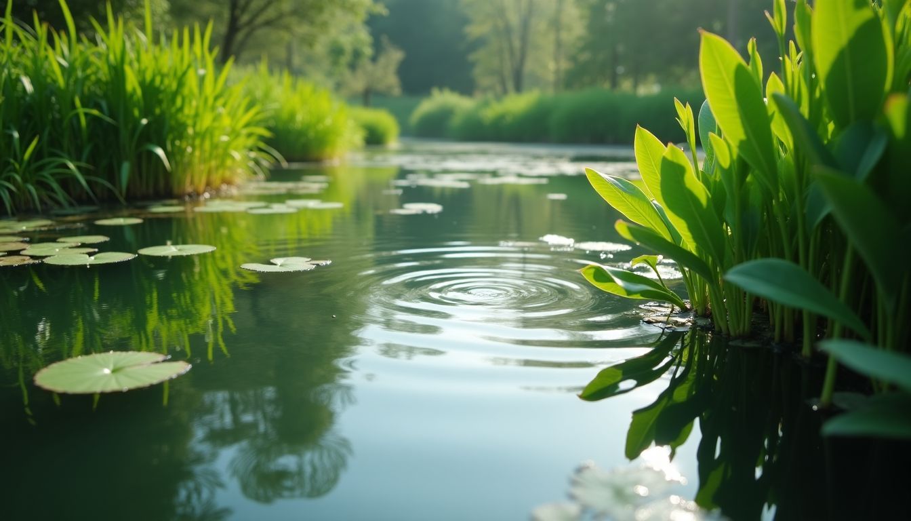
[request] How much length does the green lily pad @ x=108, y=373 have? Roughly is fine.
[reply] 0.2 m
[request] Quick one: depth of the broad green leaf @ x=737, y=106? Roughly is fine.
[reply] 1.2 m
[request] So how long's the broad green leaf @ x=737, y=106? Roughly is fine.
[reply] 0.2 m
[request] What's the depth to the green lily pad @ x=108, y=373? Roughly is fine.
[reply] 1.2 m
[request] Can the hand, opened 0.14 m, get around the broad green leaf @ x=737, y=106? (yes/no)
[reply] Yes
[request] What's the spatial distance between the broad green leaf @ x=737, y=106 and the green lily pad @ x=108, y=373? Roughly is fine.
[reply] 0.9 m
